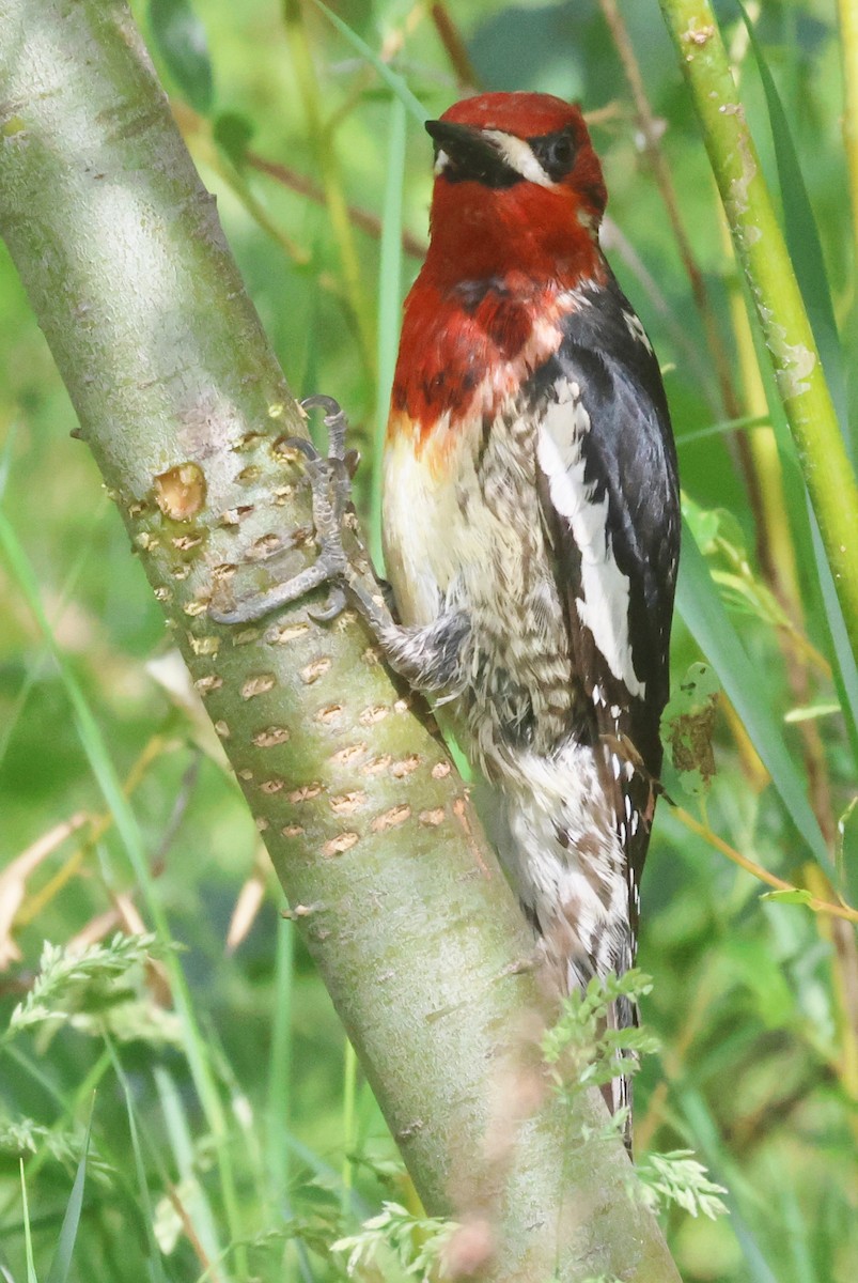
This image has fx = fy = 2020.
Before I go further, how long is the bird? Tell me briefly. Around 8.4 inches long.
